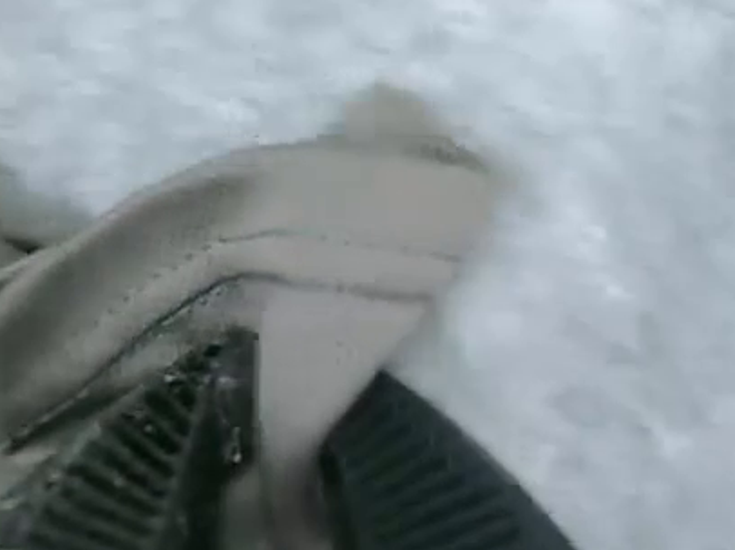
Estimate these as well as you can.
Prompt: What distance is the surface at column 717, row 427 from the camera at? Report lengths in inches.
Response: That's 6.1 in.

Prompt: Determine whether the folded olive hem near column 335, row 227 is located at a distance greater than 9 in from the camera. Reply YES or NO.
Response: NO

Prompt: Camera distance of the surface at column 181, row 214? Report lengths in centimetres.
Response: It's about 12.0 cm away.

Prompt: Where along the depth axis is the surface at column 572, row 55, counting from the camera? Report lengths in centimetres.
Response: Somewhere near 13.7 cm.

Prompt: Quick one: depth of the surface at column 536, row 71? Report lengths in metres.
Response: Looks like 0.136 m.

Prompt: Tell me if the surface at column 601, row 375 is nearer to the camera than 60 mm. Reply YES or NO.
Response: NO

